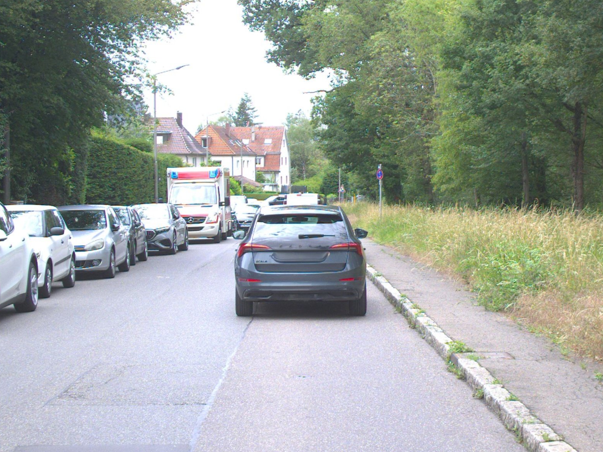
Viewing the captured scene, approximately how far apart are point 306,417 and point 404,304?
1012 centimetres

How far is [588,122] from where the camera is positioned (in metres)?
32.8

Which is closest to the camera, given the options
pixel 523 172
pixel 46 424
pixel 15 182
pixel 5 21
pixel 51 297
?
pixel 46 424

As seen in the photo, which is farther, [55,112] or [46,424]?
[55,112]

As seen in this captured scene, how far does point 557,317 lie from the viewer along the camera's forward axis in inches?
551

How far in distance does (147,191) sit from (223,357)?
51105 millimetres

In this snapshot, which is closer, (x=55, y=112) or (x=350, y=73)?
(x=55, y=112)

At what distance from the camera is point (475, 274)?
72.5ft

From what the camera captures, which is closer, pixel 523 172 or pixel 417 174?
pixel 523 172

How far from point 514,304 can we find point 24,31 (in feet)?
47.5

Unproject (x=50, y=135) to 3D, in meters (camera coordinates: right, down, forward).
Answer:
(-7.02, -2.52, 37.03)

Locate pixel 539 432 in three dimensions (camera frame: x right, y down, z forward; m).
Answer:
(1.43, 1.24, 7.96)

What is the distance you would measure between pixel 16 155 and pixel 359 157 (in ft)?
156

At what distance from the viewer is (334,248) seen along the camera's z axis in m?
15.6

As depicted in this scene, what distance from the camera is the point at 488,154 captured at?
44.9 metres

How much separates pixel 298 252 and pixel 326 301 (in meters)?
0.69

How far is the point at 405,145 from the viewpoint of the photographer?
67438mm

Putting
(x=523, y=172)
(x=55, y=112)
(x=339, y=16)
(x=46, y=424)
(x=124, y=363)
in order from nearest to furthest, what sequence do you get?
(x=46, y=424)
(x=124, y=363)
(x=55, y=112)
(x=523, y=172)
(x=339, y=16)

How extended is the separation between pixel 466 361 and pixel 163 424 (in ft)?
11.4

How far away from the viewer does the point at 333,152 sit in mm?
77761

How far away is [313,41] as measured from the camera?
77.4 m

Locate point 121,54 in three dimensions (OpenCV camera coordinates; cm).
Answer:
(-521, -492, 3828)

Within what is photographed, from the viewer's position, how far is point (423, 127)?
6728 centimetres
